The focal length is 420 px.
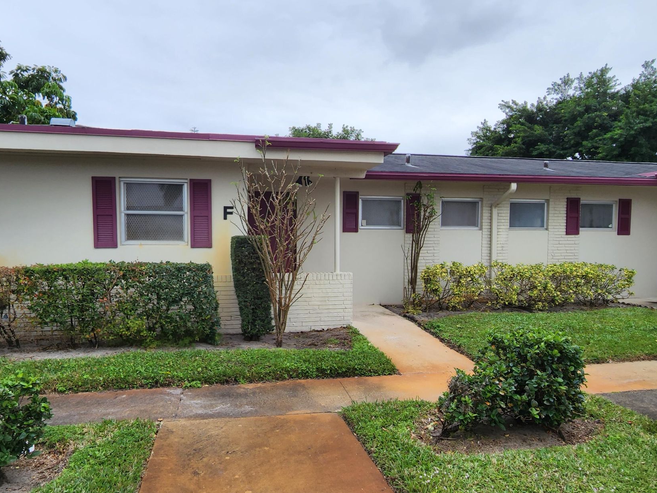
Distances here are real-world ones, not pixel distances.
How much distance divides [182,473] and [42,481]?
33.6 inches

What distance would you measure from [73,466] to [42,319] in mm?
3308

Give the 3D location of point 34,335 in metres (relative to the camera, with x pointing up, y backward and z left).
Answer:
(-1.26, -5.86, 4.13)

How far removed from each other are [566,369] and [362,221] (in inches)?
232

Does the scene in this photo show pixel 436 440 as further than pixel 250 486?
Yes

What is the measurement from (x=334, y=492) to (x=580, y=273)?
8138 mm

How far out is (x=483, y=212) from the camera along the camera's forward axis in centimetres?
938

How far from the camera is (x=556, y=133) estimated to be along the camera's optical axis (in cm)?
2596

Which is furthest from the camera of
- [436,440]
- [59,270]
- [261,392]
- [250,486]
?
[59,270]

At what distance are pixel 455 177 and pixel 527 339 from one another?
5681 mm

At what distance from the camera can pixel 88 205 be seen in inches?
249

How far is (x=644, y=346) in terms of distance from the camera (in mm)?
5865

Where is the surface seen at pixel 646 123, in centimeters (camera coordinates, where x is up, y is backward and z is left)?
(620, -2167, -1609)

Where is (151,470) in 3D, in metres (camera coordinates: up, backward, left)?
(-1.49, -2.75, 1.17)

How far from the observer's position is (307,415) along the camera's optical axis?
12.1ft

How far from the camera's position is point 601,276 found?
8.94 meters

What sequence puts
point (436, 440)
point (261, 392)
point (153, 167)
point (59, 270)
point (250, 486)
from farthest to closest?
1. point (153, 167)
2. point (59, 270)
3. point (261, 392)
4. point (436, 440)
5. point (250, 486)

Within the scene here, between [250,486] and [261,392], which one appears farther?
[261,392]

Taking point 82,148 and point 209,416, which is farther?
point 82,148

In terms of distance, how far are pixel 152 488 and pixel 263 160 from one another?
4659 mm

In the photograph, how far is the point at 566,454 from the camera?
2.99 m

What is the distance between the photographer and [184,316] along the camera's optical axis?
5.65m

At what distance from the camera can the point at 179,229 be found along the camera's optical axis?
21.8 ft
